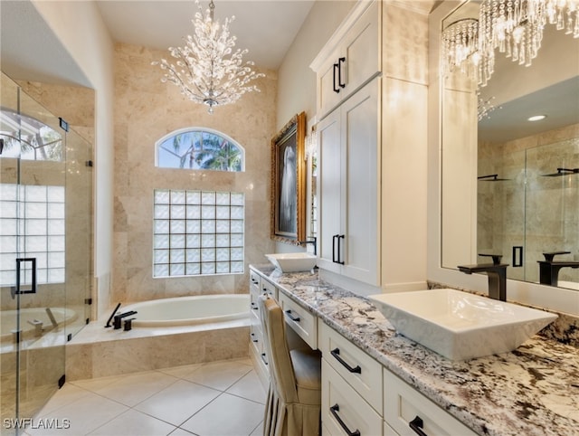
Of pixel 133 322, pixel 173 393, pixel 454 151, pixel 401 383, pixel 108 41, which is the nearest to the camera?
pixel 401 383

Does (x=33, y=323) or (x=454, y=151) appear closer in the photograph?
(x=454, y=151)

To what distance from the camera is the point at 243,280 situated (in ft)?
13.6

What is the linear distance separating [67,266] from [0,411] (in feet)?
4.06

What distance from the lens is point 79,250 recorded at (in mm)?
2893

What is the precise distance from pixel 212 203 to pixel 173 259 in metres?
0.91

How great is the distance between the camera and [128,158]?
3686 millimetres

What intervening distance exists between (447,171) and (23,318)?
313 cm

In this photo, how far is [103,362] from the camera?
2586 millimetres

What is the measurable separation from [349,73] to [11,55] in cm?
266

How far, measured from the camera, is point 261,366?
96.3 inches

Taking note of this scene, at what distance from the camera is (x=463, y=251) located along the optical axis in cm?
143

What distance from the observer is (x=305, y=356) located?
178cm

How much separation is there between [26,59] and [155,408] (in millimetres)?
2936

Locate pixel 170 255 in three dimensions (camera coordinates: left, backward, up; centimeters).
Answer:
(161, -394, -51)

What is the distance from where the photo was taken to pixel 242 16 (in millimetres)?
3166

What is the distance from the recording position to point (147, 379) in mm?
2549

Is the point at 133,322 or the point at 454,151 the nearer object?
the point at 454,151

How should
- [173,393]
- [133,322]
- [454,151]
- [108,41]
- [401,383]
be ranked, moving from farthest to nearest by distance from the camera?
[108,41], [133,322], [173,393], [454,151], [401,383]

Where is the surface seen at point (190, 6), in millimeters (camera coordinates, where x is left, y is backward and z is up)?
(1031, -3029, 2198)

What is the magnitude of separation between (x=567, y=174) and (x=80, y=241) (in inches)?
142

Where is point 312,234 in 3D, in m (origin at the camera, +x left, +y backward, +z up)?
(-0.23, -2.91, -0.17)

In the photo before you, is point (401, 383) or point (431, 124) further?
point (431, 124)
